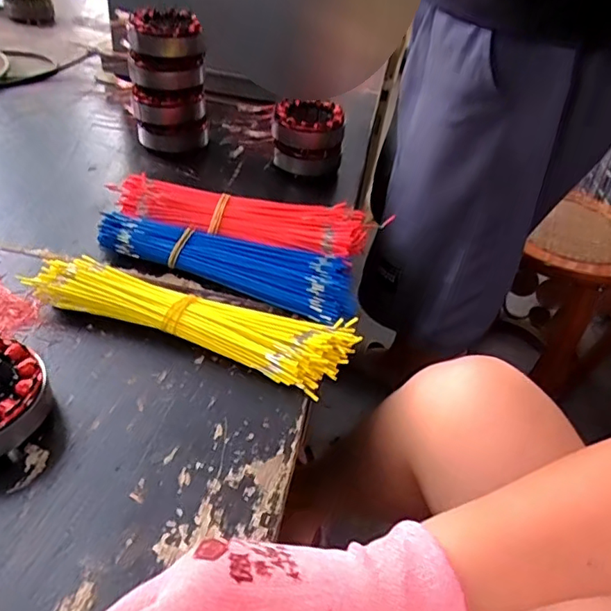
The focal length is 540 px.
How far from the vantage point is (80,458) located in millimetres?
359

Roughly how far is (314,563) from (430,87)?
1.576 feet

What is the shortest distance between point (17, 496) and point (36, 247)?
0.863 ft

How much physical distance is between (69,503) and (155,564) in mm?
69

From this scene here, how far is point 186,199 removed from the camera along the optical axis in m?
0.56

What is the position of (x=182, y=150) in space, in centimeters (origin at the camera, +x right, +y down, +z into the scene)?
(-15.6, -19.6, 68.6)

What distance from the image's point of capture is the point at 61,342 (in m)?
0.43

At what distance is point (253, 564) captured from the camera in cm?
21.0

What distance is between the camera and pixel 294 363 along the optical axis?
0.42 meters

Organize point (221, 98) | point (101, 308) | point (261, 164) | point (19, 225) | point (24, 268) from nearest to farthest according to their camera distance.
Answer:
1. point (101, 308)
2. point (24, 268)
3. point (19, 225)
4. point (261, 164)
5. point (221, 98)

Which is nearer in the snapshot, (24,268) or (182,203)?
(24,268)

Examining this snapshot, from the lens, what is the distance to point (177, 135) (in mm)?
670

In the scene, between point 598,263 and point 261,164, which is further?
point 598,263

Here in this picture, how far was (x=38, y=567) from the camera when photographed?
0.999 ft

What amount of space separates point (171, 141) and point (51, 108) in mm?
223

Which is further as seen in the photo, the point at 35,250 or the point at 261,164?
the point at 261,164

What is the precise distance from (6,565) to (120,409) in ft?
0.39

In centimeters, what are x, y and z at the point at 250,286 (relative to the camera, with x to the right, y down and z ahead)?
(-5.0, -1.7, 49.0)

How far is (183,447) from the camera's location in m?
0.37

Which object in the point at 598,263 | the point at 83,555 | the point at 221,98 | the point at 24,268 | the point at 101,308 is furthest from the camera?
the point at 598,263

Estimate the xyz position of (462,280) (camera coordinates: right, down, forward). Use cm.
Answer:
(17.7, -2.9, 61.0)

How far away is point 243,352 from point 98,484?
0.450 feet

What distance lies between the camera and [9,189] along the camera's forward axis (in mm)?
601
